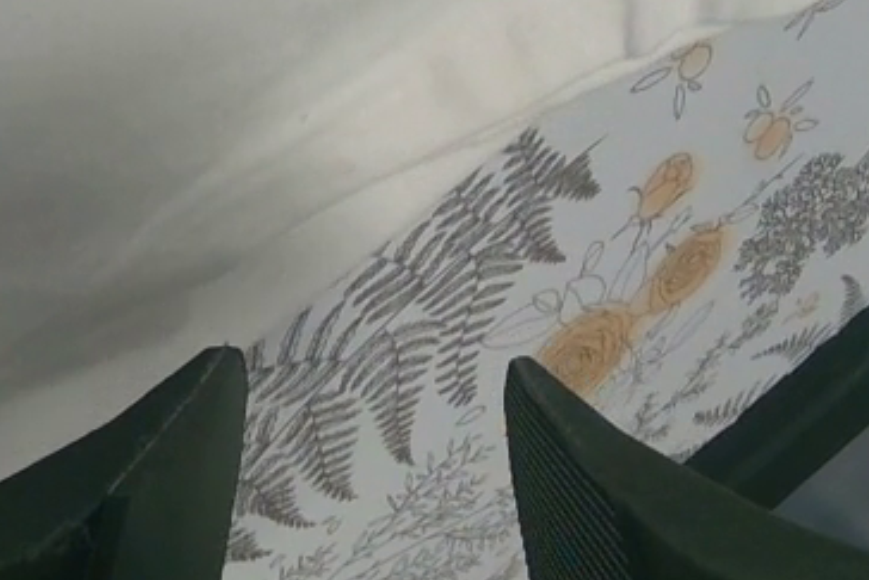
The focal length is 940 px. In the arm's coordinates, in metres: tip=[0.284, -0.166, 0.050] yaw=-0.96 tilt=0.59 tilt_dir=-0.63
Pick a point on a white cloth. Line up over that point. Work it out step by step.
White cloth: pixel (72, 10)
Spot straight below the gripper: (288, 280)
Error right in the image ≈ -0.029 m
Error up in the image ≈ 0.061 m
Image right, in the arm's axes = (cos(yaw), sin(yaw)) = (cos(-0.96), sin(-0.96)) = (0.574, -0.819)
Image up, in the arm's axes = (-sin(yaw), cos(yaw)) = (0.819, 0.574)
Move = error right × image right + error up × image up = -0.029 × (0.574, -0.819) + 0.061 × (0.819, 0.574) = (0.033, 0.059) m
New position = tip + move = (0.284, -0.166) + (0.033, 0.059) = (0.317, -0.107) m
Length of the move = √(0.033² + 0.059²) = 0.068 m
Lined up before moving (within 0.02 m)? 0.068 ≥ 0.02, so no
